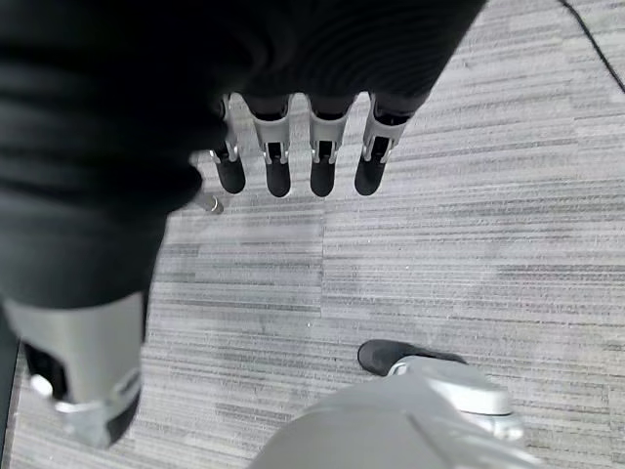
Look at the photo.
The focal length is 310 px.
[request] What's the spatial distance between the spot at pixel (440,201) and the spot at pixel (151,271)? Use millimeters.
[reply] 620 millimeters.
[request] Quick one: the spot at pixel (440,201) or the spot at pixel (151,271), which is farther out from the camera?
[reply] The spot at pixel (440,201).
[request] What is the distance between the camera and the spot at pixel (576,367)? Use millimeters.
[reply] 506 millimeters.
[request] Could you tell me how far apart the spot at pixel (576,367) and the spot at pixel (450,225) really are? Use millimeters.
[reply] 306 millimeters.
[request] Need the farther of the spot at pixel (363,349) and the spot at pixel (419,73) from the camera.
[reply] The spot at pixel (363,349).
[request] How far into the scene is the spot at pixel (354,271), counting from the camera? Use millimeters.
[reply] 614 millimeters.
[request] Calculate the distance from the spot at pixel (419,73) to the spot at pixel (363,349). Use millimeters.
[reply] 562 millimeters.
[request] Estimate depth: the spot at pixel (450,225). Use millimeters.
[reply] 586 millimeters.
